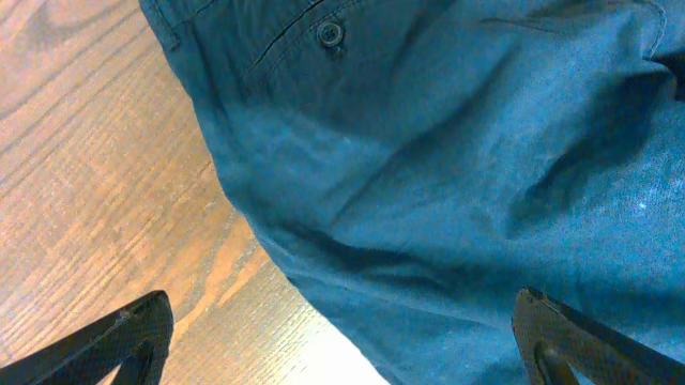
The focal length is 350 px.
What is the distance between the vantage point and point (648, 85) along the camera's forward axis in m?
0.15

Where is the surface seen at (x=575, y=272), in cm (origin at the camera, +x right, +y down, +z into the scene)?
(11.7, 4.0, 17.1)

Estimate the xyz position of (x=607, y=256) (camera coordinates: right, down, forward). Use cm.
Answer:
(12.6, 3.1, 16.1)

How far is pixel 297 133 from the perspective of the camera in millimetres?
225

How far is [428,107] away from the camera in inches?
7.27

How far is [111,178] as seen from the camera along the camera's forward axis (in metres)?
0.28

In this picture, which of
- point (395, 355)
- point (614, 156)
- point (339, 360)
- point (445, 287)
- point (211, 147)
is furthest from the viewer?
point (339, 360)

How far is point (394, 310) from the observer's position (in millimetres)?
219

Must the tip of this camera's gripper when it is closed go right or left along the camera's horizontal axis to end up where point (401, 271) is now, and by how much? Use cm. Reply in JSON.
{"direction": "right", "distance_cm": 3.7}

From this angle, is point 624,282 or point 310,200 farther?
point 310,200

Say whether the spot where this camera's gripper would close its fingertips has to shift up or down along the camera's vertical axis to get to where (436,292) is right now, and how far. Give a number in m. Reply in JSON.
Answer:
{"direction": "down", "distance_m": 0.023}

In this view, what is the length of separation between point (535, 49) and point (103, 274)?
34.1 cm

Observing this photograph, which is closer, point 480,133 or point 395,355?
point 480,133

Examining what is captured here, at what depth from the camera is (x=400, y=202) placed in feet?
0.66

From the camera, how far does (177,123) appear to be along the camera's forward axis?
28.0 centimetres

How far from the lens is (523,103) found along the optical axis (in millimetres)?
163

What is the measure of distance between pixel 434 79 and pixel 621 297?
0.460 feet

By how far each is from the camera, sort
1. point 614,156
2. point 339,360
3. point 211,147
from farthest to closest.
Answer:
point 339,360 → point 211,147 → point 614,156

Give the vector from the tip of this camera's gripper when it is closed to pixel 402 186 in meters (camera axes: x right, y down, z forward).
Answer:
(0.036, -0.037, 0.103)

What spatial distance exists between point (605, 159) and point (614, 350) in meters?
0.12

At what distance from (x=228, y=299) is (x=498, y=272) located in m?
0.20

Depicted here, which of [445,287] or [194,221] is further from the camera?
[194,221]

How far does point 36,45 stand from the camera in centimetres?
28.8

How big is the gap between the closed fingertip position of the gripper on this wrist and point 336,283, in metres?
0.12

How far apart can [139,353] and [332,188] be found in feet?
0.48

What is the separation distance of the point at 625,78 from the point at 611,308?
0.11m

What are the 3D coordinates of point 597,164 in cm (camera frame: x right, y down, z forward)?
(11.6, -1.2, 15.4)
